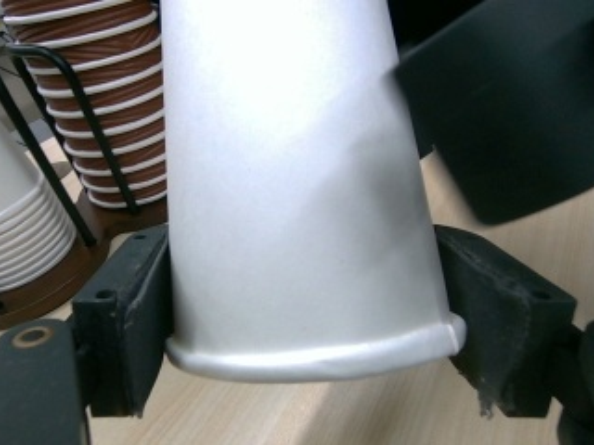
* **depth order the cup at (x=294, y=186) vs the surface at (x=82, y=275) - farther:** the surface at (x=82, y=275)
